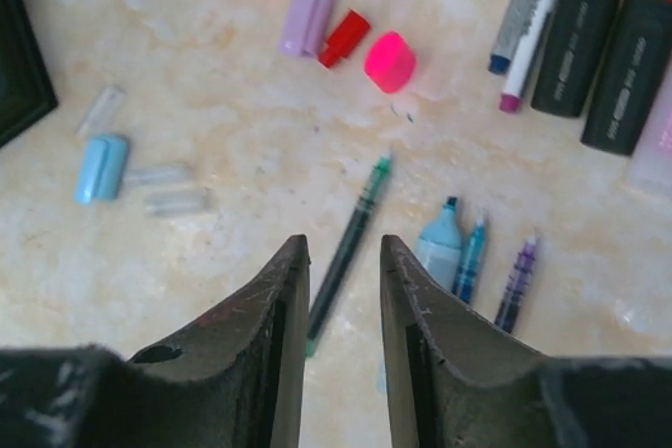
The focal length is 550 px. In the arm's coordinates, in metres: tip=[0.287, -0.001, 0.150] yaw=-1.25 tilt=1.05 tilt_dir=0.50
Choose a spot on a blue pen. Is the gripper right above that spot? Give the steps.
Blue pen: pixel (477, 240)
Where the gripper would land: (431, 255)
Offset right in the image ~ 0.023 m
Offset up in the image ~ 0.007 m
Image right, in the arm's axes = (cos(yaw), sin(yaw)) = (cos(-1.25), sin(-1.25)) = (0.315, -0.949)
Image up, in the arm's axes = (-sin(yaw), cos(yaw)) = (0.949, 0.315)
Move = offset right * image right + offset up * image up = 0.023 * (0.315, -0.949) + 0.007 * (0.949, 0.315) = (0.014, -0.020) m
Goal = tip + move = (0.287, -0.001) + (0.014, -0.020) = (0.301, -0.021) m
Length of the move = sqrt(0.014**2 + (-0.020)**2) = 0.024 m
Lined up (within 0.02 m)? 0.024 >= 0.02, so no
